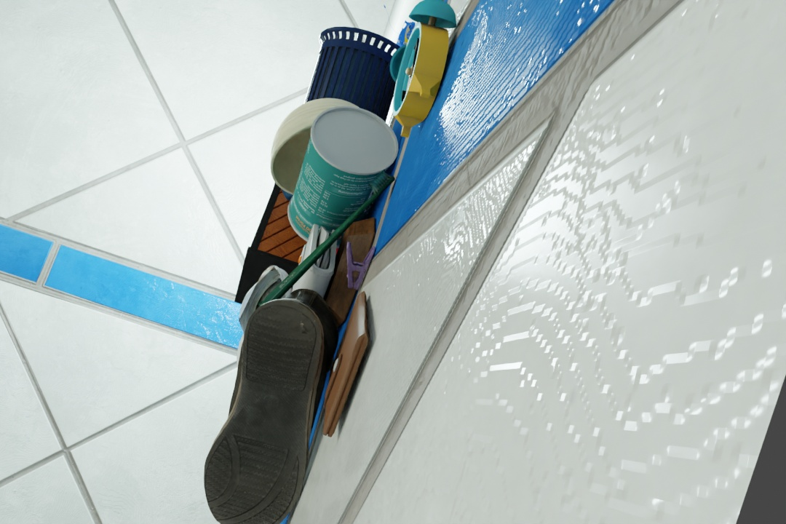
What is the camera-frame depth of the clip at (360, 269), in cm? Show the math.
Edges: (347, 241), (358, 290)
True span across the line of sight ≈ 4.9 cm
Span in the image = sqrt((358 - 347)^2 + (290 - 241)^2) = 50 px
Focal length ≈ 670 px
Distance from the camera = focal length * true span / span in the image = 670 * 4.9 / 50 = 65.7 cm
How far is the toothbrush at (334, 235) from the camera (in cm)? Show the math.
Edges: (390, 174), (266, 302)
True span across the line of sight ≈ 18.1 cm
Span in the image = sqrt((390 - 266)^2 + (302 - 174)^2) = 178 px
Distance from the camera = focal length * true span / span in the image = 670 * 18.1 / 178 = 68.1 cm
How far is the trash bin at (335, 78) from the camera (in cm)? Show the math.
Edges: (362, 29), (288, 197)
True span across the line of sight ≈ 27.5 cm
Span in the image = sqrt((362 - 288)^2 + (197 - 29)^2) = 184 px
Distance from the camera = focal length * true span / span in the image = 670 * 27.5 / 184 = 100.1 cm
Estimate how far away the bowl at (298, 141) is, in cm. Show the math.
Edges: (341, 99), (277, 186)
True span across the line of sight ≈ 14.0 cm
Span in the image = sqrt((341 - 277)^2 + (186 - 99)^2) = 108 px
Distance from the camera = focal length * true span / span in the image = 670 * 14.0 / 108 = 86.9 cm
